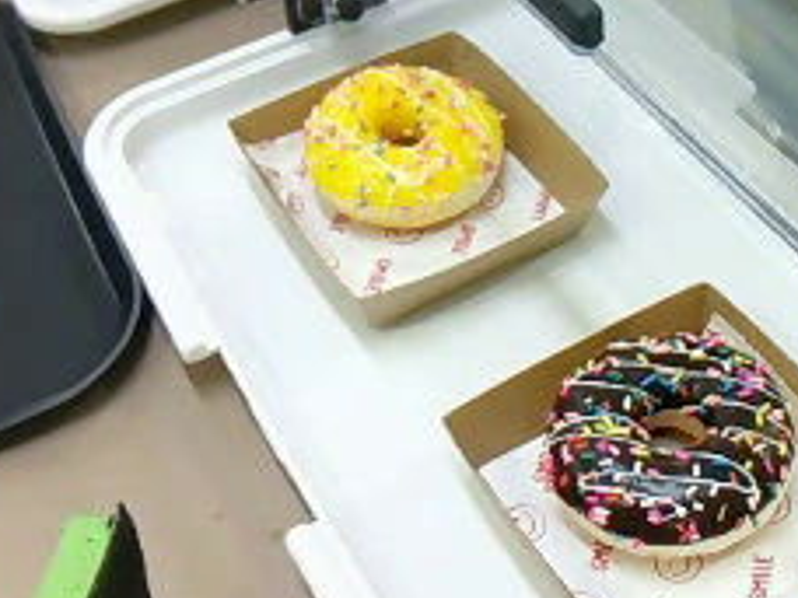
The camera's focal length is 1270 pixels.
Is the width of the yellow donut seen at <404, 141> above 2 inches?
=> yes
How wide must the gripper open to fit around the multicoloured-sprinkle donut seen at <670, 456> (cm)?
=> approx. 9.2 centimetres
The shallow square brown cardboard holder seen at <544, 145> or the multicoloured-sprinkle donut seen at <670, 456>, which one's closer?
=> the multicoloured-sprinkle donut
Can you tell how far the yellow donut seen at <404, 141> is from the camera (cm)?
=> approx. 59.5 centimetres
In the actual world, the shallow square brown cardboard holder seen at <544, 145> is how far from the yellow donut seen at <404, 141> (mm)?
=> approx. 66 millimetres
